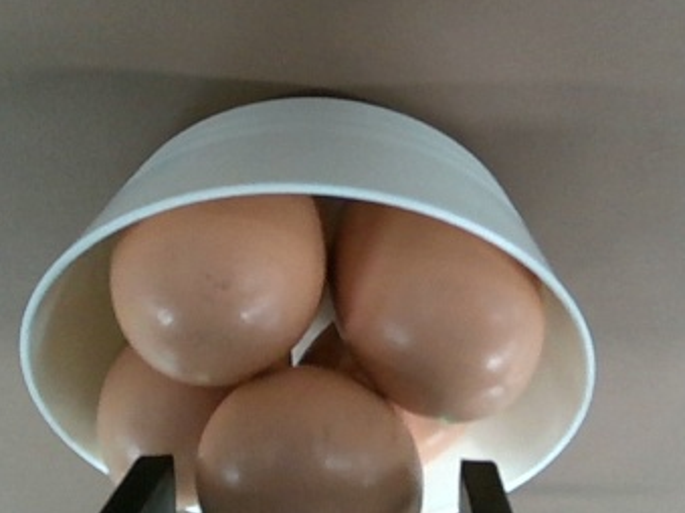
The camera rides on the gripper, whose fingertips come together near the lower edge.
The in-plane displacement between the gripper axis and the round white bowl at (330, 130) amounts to 0.003 m to the right and 0.077 m up.
